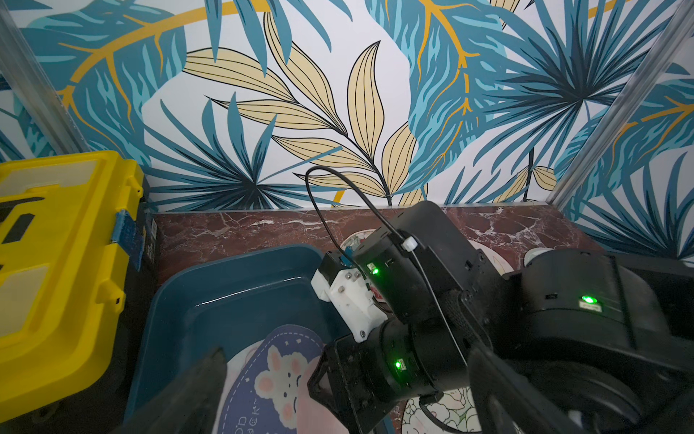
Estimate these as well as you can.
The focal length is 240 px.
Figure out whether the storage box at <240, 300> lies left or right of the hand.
left
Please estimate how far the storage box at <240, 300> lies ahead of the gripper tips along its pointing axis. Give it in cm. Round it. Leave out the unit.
25
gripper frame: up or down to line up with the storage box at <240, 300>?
down
